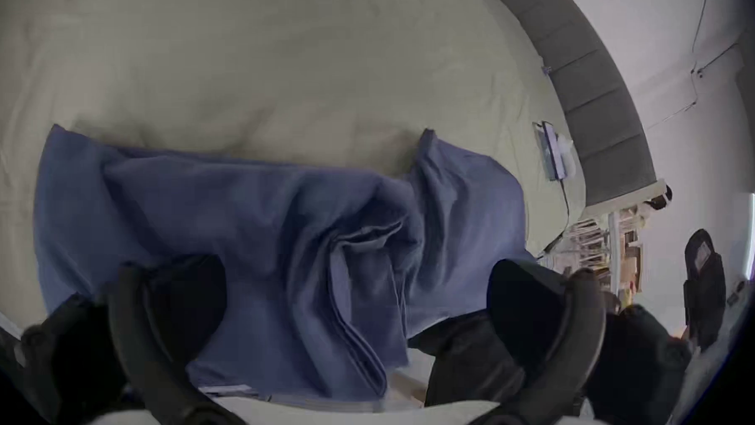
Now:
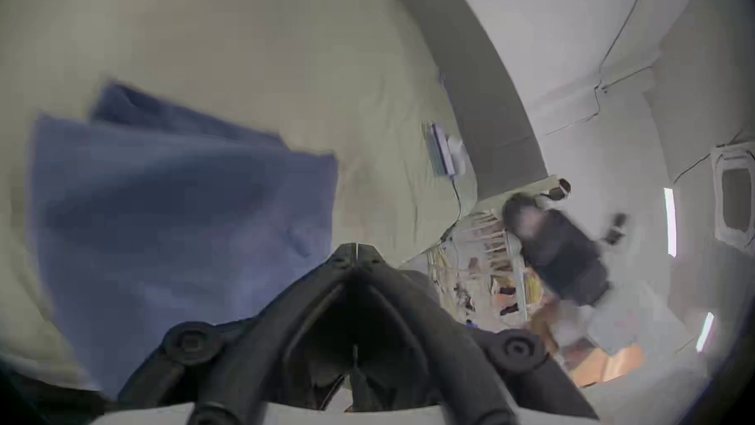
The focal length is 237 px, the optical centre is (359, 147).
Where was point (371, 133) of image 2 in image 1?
[485, 136]
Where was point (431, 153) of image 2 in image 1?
[543, 154]
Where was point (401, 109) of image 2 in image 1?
[511, 107]
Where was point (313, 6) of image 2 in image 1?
[409, 0]
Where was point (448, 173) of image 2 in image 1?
[558, 177]
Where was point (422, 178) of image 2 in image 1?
[534, 184]
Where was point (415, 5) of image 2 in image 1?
out of view
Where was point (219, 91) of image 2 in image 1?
[321, 98]
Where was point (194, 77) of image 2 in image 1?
[292, 83]
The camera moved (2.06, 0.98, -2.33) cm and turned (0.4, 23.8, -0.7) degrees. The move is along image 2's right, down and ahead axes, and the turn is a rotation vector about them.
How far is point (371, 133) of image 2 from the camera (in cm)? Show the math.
In image 1: (485, 136)
Lens distortion: too large to triangulate
Depth by eye ≈ 37.7 cm
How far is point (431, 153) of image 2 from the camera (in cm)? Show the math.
In image 1: (543, 154)
Lens distortion: too large to triangulate
Depth by eye ≈ 60.4 cm
